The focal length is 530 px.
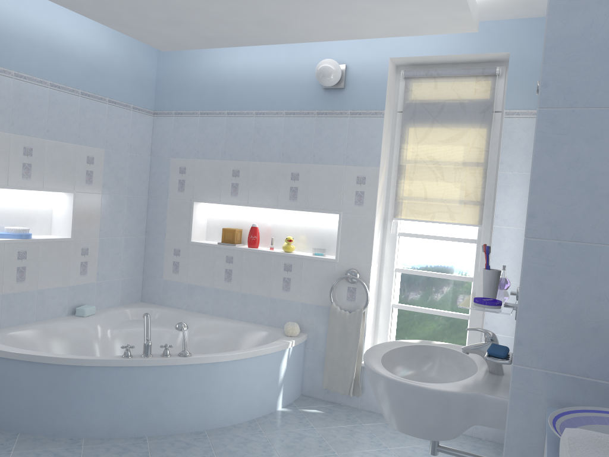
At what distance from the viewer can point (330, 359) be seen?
3.66 metres

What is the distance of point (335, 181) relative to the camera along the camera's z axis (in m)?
3.70

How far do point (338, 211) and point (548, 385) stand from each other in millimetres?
2431

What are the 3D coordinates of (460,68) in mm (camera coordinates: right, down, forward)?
(1039, -1071, 3523)

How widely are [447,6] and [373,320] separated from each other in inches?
83.3

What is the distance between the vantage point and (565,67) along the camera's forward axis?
1324 mm

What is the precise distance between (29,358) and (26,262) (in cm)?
81

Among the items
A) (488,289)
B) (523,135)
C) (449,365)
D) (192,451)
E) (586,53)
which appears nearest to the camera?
(586,53)

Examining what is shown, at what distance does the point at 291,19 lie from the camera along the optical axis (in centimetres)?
295

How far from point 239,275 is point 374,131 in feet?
4.88

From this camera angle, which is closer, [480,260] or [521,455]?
[521,455]

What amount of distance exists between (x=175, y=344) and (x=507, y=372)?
2.69 metres

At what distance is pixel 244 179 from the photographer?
4.02 m

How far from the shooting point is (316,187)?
376cm

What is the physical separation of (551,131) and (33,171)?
316 centimetres

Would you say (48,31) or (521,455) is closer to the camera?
(521,455)

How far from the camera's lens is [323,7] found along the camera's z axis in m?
2.74

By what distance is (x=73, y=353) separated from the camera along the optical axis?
358 centimetres

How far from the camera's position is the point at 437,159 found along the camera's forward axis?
3575mm

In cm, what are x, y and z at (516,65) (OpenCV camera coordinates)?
(129, -99, 321)

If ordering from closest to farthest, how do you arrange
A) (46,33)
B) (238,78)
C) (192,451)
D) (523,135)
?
(192,451) < (523,135) < (46,33) < (238,78)

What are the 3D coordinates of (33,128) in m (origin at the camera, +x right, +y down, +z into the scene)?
(-1.74, -0.64, 3.38)

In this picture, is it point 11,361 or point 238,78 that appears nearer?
point 11,361
